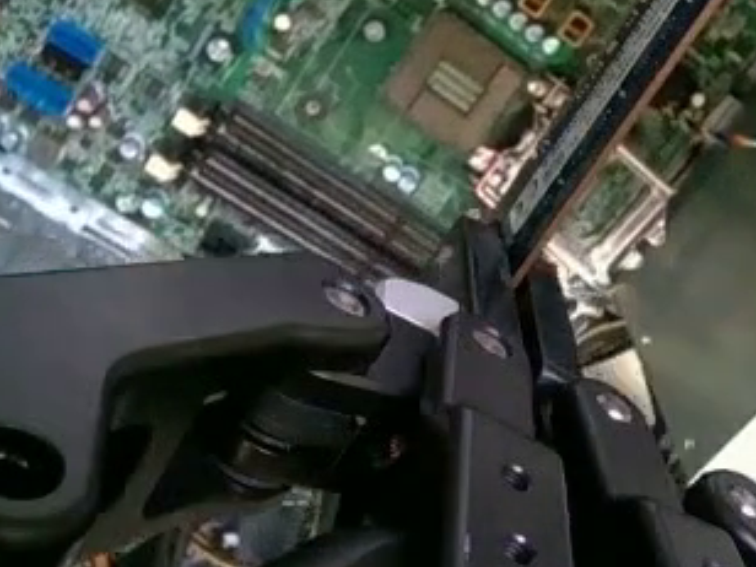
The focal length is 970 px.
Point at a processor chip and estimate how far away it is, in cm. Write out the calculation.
Pixel: (455, 84)
Endpoints: (410, 51), (503, 119)
Size in pixels = sqrt((503 - 410)^2 + (119 - 51)^2) = 115 px
True size: about 4.3 cm
Depth = focal length * true size / size in pixels = 970 * 4.3 / 115 = 36.3 cm
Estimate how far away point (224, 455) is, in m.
0.10
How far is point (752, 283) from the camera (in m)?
0.30
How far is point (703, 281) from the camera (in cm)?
32.9
